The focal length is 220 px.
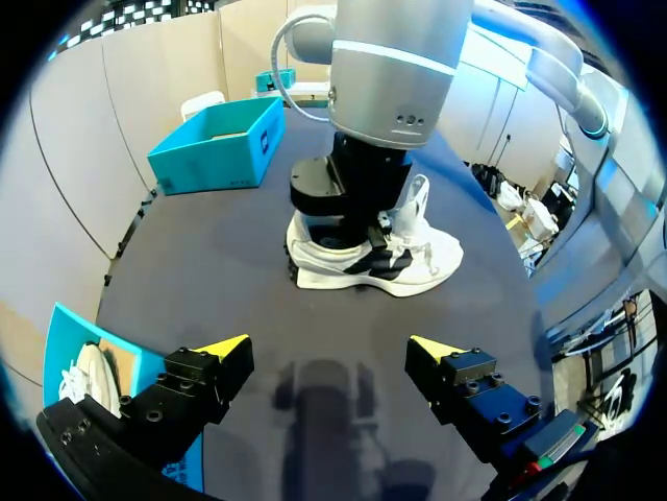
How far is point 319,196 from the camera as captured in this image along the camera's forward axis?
19.8 centimetres

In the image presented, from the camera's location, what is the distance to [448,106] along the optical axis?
1.582 metres

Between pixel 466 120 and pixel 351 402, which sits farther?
pixel 466 120

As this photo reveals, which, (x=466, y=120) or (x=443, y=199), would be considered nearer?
(x=443, y=199)

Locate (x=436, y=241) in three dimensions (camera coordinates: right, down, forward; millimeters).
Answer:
(158, -22, 306)

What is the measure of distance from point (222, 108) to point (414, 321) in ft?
2.820

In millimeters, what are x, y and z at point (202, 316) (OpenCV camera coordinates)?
(-205, 96, 299)

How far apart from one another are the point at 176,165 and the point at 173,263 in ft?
0.814

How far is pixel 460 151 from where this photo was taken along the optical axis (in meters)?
1.934

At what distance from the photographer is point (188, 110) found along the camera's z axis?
1412 mm

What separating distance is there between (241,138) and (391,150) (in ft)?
1.128

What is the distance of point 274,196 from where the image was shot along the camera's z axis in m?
0.466

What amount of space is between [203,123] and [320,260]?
0.725 m

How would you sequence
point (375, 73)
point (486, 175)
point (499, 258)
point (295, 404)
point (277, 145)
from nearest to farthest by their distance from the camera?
point (375, 73), point (295, 404), point (499, 258), point (277, 145), point (486, 175)

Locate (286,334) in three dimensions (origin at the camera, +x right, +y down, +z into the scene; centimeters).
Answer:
(-6.4, 11.1, 29.5)

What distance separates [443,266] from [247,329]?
0.305m

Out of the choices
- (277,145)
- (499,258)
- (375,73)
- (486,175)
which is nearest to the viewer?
(375,73)

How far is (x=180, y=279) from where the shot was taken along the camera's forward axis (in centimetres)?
33.5

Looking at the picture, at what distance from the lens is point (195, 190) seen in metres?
0.475

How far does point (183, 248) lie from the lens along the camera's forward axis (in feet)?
1.230

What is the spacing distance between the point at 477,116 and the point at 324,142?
81.41 inches

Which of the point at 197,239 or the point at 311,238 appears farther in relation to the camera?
the point at 197,239

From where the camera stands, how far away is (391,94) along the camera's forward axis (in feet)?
0.374
